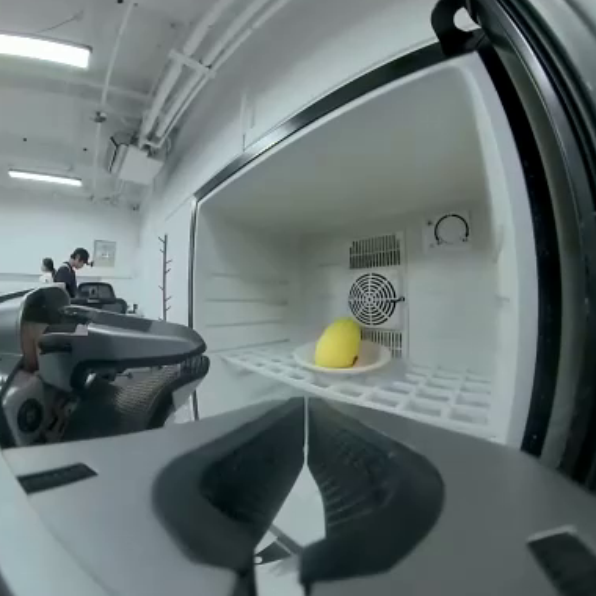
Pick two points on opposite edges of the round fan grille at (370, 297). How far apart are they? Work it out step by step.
True span ≈ 7.7 cm
Edge pixels: (355, 282), (389, 316)
Apparent span = √((389 - 355)² + (316 - 282)²) = 48 px
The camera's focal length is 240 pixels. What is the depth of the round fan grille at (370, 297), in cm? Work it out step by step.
Distance from the camera = focal length · true span / apparent span = 240 · 7.7 / 48 = 38.5 cm
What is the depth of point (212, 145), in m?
1.899
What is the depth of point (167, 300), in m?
2.547
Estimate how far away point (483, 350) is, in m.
0.253
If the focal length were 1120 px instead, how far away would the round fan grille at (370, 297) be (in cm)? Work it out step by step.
Distance from the camera = focal length · true span / apparent span = 1120 · 7.7 / 48 = 179.7 cm
